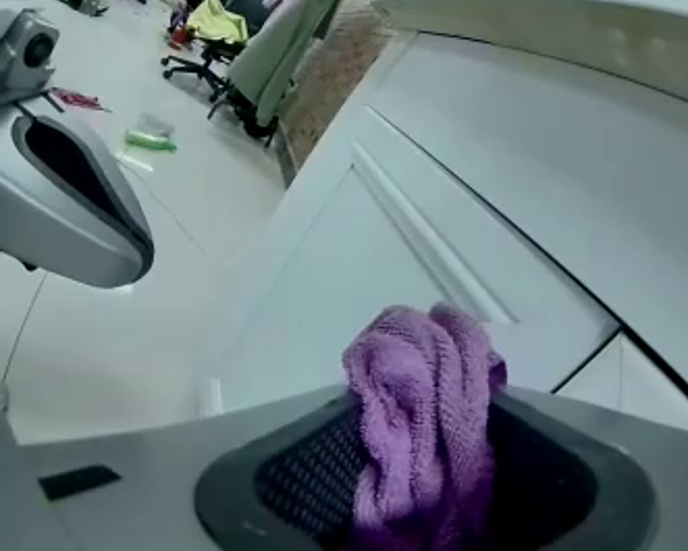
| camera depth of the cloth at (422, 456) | 8.4cm |
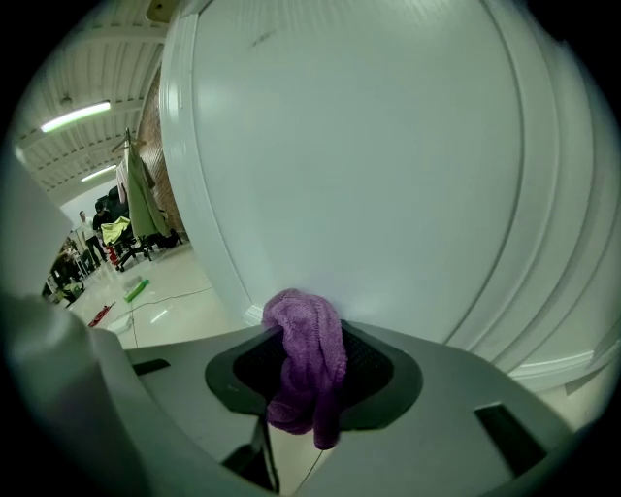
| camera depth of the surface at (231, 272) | 13.8cm |
